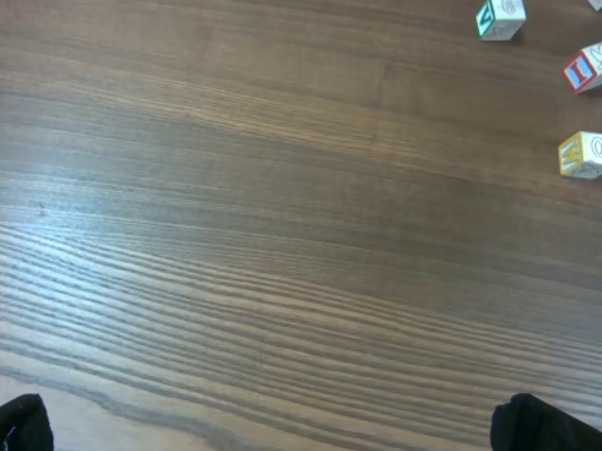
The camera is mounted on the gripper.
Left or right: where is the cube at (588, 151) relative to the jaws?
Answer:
Right.
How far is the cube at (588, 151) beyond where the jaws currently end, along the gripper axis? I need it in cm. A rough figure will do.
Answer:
Around 33 cm.
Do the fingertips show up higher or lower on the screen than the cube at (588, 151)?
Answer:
Lower.
